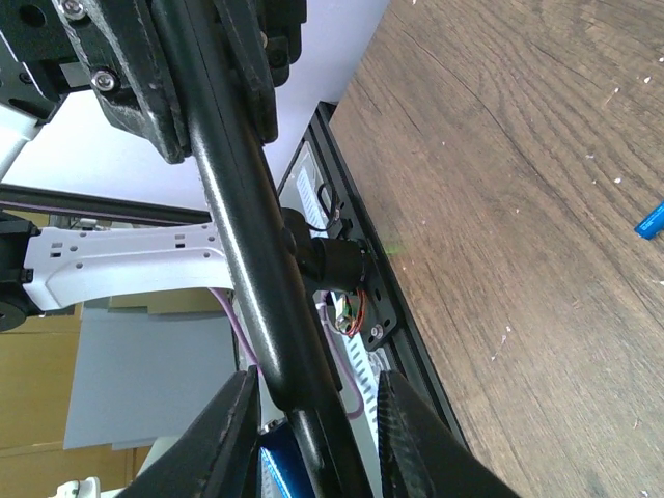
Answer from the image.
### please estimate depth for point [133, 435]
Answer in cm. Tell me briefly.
Approximately 270.6 centimeters.

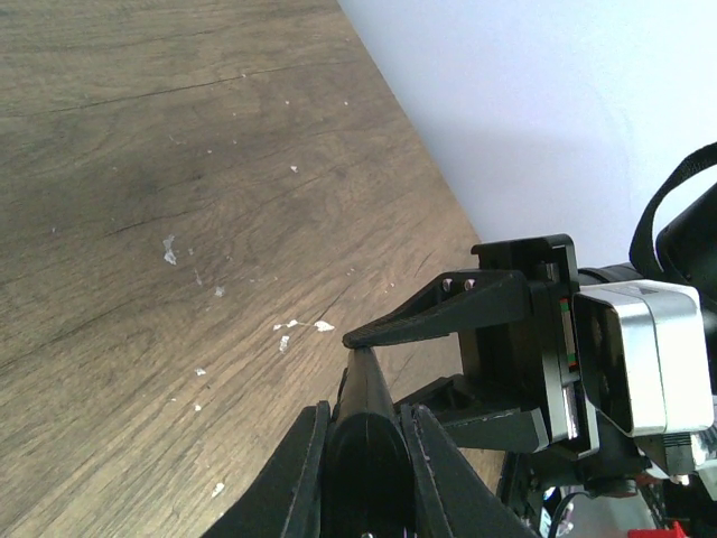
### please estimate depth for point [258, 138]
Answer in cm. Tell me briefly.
Approximately 42.4 centimeters.

